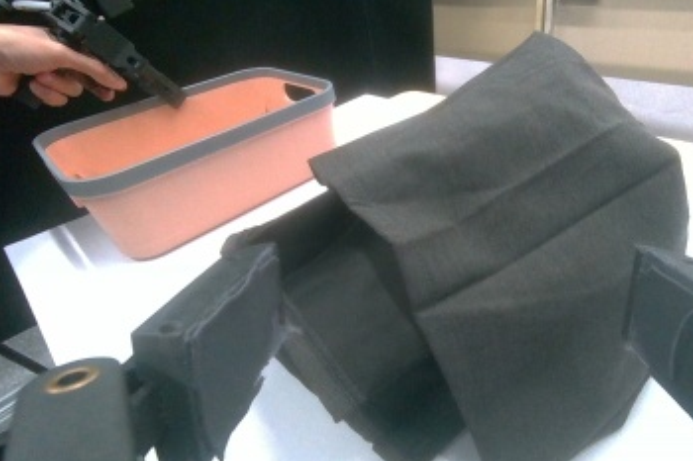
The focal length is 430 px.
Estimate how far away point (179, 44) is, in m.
0.741
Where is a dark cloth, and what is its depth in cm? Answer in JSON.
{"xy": [462, 246], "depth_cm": 19.2}
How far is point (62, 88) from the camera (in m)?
0.422
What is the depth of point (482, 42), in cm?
186.6
